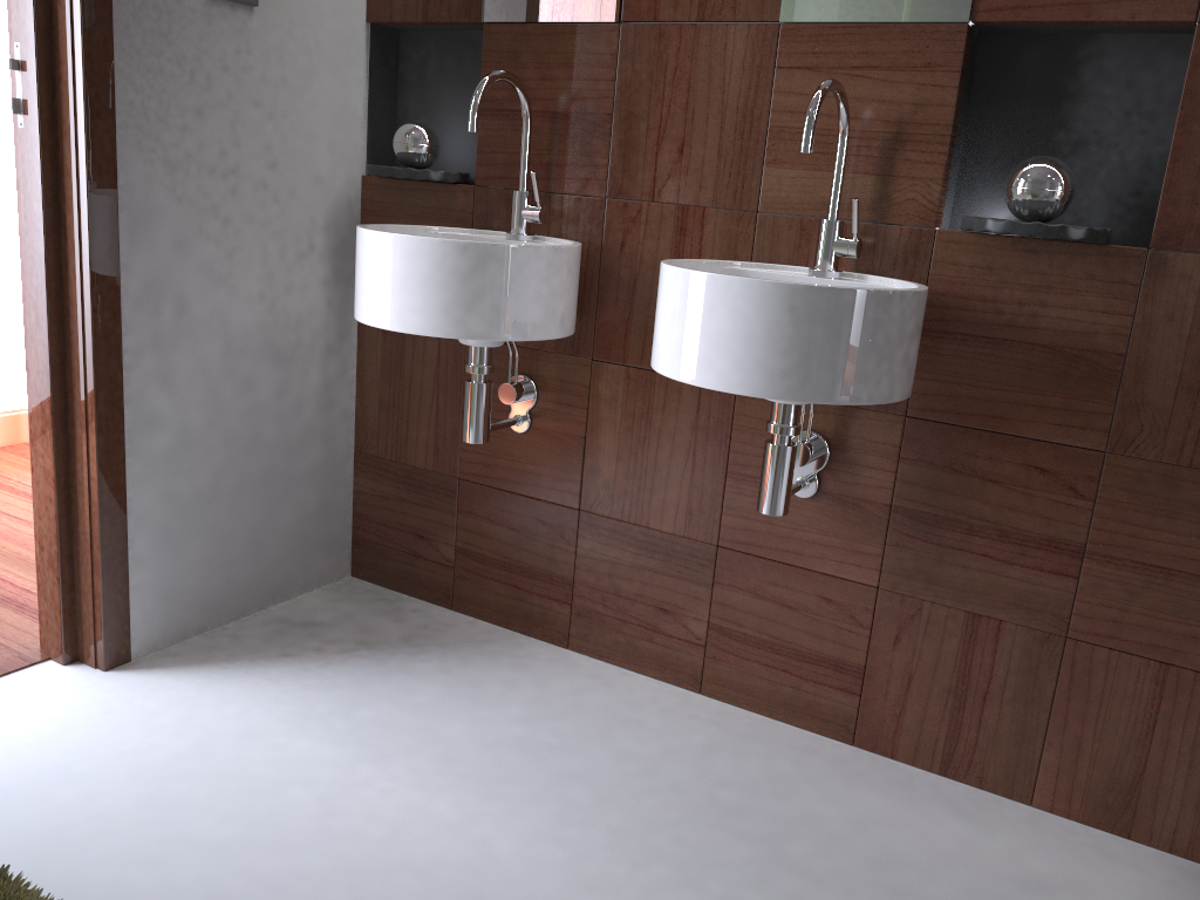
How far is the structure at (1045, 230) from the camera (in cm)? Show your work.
Edge pixels: (961, 223), (1110, 236)
True size ≈ 23.7 cm
Size in pixels = √((1110 - 961)² + (236 - 223)²) = 150 px
Focal length ≈ 1040 px
Distance = focal length · true size / size in pixels = 1040 · 23.7 / 150 = 164.3 cm
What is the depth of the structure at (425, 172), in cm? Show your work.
Edge pixels: (366, 169), (471, 179)
True size ≈ 22.7 cm
Size in pixels = √((471 - 366)² + (179 - 169)²) = 105 px
Distance = focal length · true size / size in pixels = 1040 · 22.7 / 105 = 224.8 cm
